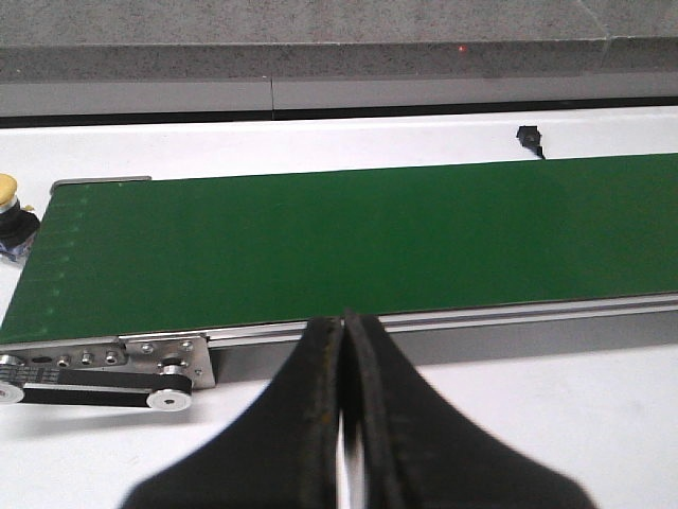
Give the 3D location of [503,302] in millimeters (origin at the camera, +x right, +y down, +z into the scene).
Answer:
(111, 49, 353)

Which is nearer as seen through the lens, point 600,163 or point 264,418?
point 264,418

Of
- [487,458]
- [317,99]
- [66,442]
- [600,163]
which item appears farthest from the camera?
[317,99]

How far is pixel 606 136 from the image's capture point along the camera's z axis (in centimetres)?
61.1

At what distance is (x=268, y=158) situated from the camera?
56.1 cm

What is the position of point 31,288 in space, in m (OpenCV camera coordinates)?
(-0.207, 0.039, 0.351)

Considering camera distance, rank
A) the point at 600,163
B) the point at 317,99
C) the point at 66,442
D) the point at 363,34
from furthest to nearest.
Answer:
the point at 317,99 > the point at 363,34 > the point at 600,163 > the point at 66,442

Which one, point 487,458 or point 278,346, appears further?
point 278,346

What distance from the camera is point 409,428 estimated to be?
7.1 cm

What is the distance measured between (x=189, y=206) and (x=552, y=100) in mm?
463

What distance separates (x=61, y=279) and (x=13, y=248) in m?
0.116

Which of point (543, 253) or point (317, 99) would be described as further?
point (317, 99)

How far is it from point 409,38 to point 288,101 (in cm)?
15.1

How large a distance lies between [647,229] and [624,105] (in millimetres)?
314

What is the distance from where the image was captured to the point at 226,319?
0.338m

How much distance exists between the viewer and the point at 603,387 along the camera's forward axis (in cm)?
38.9

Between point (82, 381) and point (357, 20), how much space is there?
451 mm

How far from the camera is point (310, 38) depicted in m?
0.547

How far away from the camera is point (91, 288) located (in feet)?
1.156

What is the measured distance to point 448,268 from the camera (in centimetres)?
37.3

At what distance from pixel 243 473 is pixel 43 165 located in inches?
22.42

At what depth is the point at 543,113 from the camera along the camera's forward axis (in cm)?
63.8

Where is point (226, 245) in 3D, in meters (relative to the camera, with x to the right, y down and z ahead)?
(-0.084, 0.011, 0.382)
